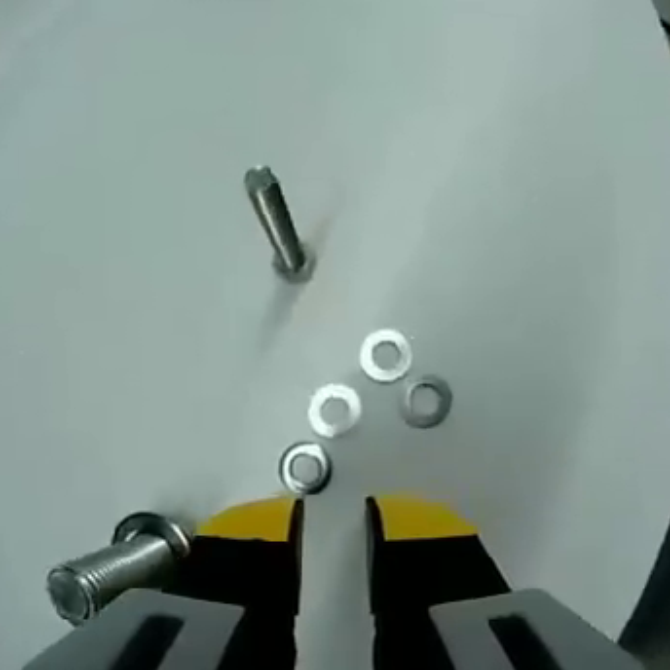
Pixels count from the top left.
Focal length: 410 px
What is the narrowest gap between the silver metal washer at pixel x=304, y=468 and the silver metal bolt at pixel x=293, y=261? 0.065 m
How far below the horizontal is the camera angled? 76°
